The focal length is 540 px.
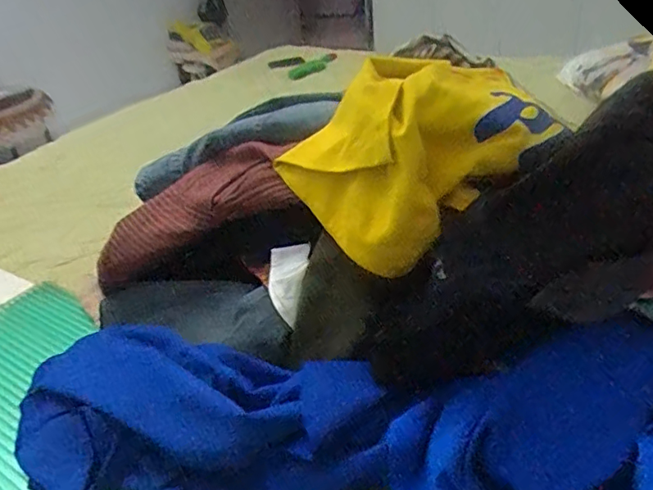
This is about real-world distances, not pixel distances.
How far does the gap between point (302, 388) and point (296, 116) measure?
0.344 metres

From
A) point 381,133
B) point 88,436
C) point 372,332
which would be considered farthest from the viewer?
point 88,436

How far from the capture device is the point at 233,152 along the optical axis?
0.659m

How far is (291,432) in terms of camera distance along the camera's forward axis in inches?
19.31

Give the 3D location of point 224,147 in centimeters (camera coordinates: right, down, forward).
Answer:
(-12.8, -12.2, 67.0)

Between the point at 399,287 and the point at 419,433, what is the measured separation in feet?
0.433

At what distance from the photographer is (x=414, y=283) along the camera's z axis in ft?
1.656

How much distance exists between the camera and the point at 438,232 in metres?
0.486

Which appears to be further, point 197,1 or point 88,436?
point 197,1

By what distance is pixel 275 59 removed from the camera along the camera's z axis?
2.016 meters

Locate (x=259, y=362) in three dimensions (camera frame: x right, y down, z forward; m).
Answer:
(-0.069, 0.121, 0.551)

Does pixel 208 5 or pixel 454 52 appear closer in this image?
pixel 454 52

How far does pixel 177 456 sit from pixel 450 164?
385 mm

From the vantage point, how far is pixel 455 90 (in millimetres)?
483

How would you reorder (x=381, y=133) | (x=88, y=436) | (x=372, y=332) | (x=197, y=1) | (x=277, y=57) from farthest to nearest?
(x=197, y=1), (x=277, y=57), (x=88, y=436), (x=372, y=332), (x=381, y=133)

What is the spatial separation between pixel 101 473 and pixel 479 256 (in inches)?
17.68

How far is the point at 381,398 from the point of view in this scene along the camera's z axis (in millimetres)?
492

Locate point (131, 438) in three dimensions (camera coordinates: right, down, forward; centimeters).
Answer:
(-20.2, 20.1, 55.6)

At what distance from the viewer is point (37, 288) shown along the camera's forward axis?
822mm

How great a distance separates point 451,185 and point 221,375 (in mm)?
295

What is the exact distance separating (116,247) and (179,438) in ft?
0.785

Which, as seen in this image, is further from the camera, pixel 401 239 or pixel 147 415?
pixel 147 415

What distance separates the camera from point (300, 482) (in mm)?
487
